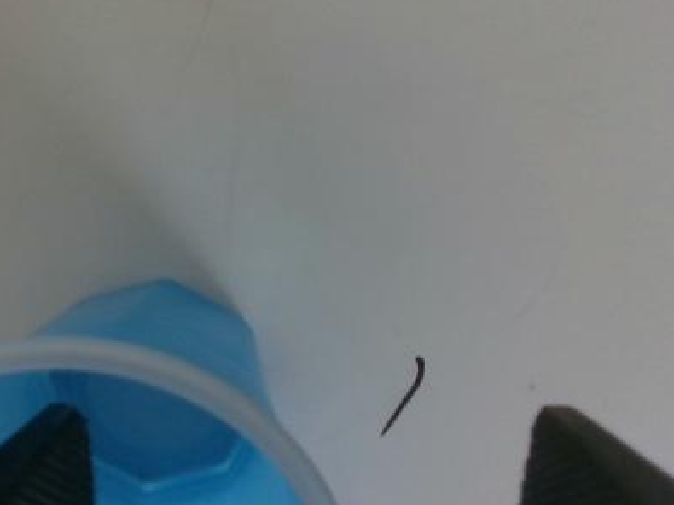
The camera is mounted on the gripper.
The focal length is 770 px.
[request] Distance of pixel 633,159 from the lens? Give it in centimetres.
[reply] Roughly 17.7 centimetres
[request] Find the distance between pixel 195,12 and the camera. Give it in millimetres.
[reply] Roughly 163 millimetres
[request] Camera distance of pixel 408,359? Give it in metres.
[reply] Roughly 0.182 metres
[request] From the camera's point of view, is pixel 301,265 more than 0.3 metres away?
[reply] No
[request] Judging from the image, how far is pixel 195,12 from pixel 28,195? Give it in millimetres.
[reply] Roughly 55 millimetres
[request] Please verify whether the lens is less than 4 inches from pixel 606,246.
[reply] No
